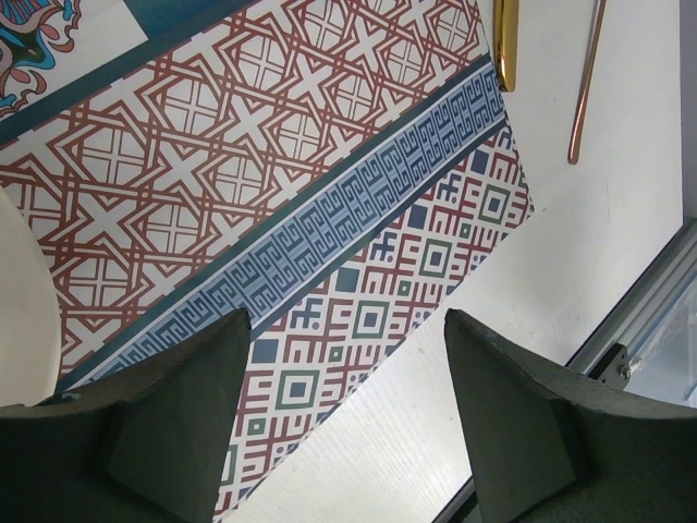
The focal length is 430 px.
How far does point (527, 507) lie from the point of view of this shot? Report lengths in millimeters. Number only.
82
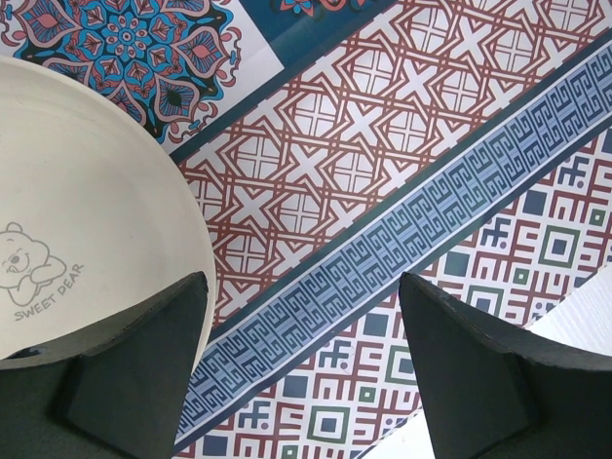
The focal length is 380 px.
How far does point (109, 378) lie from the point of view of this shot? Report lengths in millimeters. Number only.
77
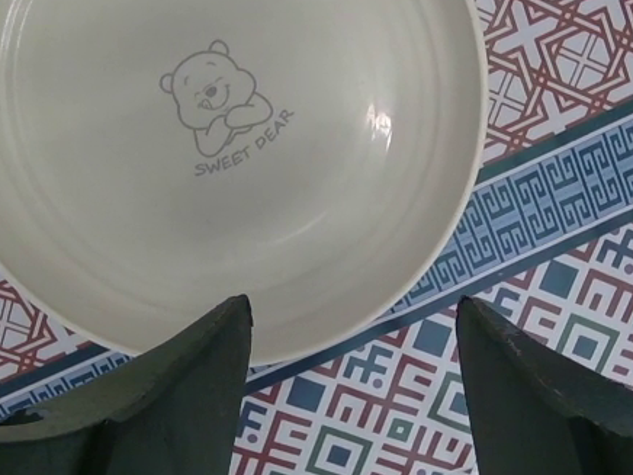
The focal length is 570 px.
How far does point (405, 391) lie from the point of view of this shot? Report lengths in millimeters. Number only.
255
